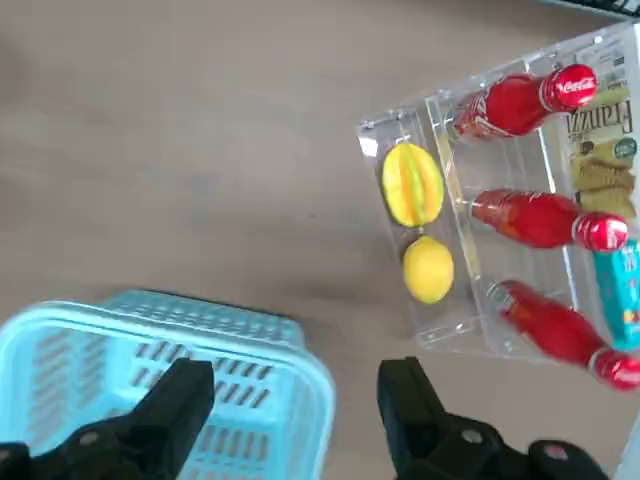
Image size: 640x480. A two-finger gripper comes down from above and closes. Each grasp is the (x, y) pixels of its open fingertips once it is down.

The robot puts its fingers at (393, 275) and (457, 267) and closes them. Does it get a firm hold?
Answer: Yes

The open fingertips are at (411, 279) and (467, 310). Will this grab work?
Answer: No

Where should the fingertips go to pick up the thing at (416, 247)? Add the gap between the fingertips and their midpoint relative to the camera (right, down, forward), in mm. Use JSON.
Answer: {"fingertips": [[395, 271], [455, 265]], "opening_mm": 79, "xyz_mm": [134, 32, 508]}

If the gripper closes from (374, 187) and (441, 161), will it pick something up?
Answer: Yes

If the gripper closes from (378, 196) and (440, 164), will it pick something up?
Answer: Yes

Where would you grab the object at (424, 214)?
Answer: [[377, 199], [444, 170]]

